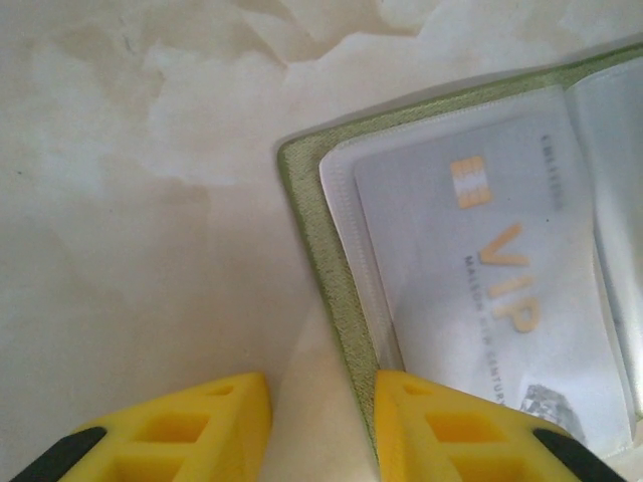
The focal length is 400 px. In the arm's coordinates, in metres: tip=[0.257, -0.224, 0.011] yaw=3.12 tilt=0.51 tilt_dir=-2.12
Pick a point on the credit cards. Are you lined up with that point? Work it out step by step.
Credit cards: at (492, 272)
Where the gripper would land: (316, 385)
Error right in the image ~ 0.043 m
Error up in the image ~ 0.028 m
Image right, in the arm's axes = (cos(yaw), sin(yaw)) = (cos(3.12), sin(3.12)) = (-1.000, 0.022)
Image up, in the arm's axes = (-sin(yaw), cos(yaw)) = (-0.022, -1.000)
Move = error right * image right + error up * image up = 0.043 * (-1.000, 0.022) + 0.028 * (-0.022, -1.000) = (-0.044, -0.027) m
Goal = tip + move = (0.257, -0.224) + (-0.044, -0.027) = (0.213, -0.251) m
Distance to move = sqrt((-0.044)**2 + (-0.027)**2) = 0.052 m
Lined up (within 0.02 m)? 0.052 >= 0.02, so no
